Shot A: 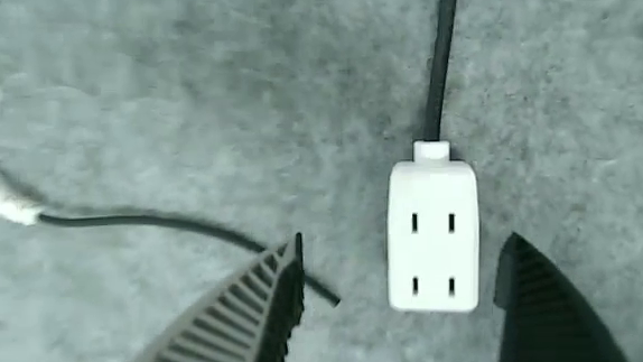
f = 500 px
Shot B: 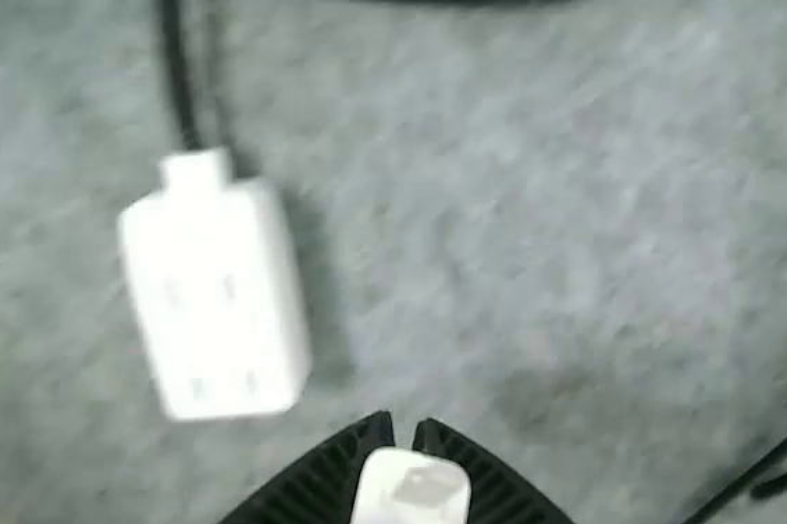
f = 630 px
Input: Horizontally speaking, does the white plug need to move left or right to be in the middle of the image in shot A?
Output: left
